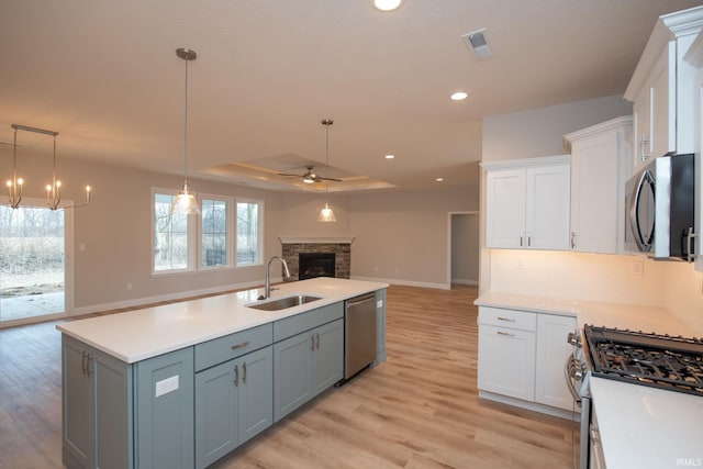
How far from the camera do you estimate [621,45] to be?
205cm

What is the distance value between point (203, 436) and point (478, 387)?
2.22m

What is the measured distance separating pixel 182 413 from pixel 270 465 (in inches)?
28.2

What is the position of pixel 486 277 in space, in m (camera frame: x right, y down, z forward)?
(1.40, 0.45, 3.45)

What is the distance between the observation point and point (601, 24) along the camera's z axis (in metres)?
1.85

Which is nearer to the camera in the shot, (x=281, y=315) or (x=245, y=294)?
(x=281, y=315)

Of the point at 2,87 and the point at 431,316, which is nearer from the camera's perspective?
the point at 2,87

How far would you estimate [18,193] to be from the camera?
493 centimetres

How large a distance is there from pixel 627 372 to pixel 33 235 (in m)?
7.40

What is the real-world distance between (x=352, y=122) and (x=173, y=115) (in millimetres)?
1830

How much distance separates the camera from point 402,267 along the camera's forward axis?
9.20m

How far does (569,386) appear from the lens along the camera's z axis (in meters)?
2.09

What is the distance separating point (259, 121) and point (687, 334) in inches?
150

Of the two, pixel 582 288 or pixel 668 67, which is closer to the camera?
pixel 668 67

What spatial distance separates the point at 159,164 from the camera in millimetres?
5773

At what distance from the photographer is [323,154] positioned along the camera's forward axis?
195 inches

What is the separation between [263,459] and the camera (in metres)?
2.17

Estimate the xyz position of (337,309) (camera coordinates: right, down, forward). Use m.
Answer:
(-0.13, 0.69, 3.07)

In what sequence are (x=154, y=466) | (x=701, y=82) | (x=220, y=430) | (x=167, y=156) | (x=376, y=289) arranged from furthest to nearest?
(x=167, y=156), (x=376, y=289), (x=220, y=430), (x=154, y=466), (x=701, y=82)

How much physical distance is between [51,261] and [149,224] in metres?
1.60

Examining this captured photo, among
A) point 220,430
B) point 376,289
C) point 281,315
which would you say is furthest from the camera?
point 376,289

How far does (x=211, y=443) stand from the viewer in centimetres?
196

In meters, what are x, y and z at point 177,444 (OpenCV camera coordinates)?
(-0.94, 1.13, 1.79)
